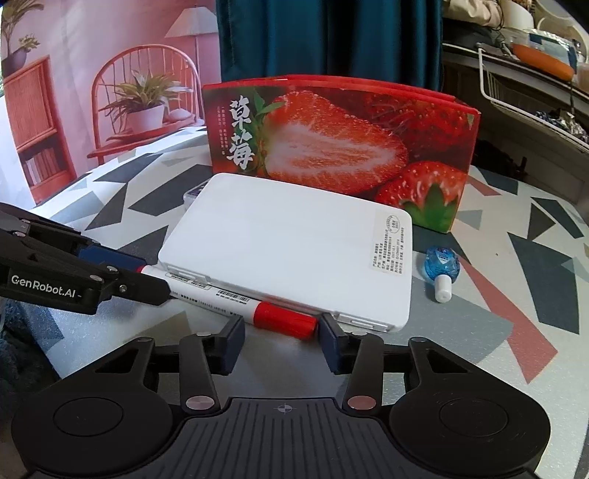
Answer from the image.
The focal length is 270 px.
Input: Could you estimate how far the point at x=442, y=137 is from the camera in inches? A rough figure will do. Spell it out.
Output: Eight inches.
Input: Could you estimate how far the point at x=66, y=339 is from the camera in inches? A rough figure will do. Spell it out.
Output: Six inches.
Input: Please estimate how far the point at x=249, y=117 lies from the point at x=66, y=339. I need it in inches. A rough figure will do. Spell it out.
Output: Eleven inches.
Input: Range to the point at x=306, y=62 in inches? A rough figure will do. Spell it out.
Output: Eighteen inches.
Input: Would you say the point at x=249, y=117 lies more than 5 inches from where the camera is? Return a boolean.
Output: True
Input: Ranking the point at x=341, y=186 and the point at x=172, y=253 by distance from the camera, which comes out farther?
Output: The point at x=341, y=186.
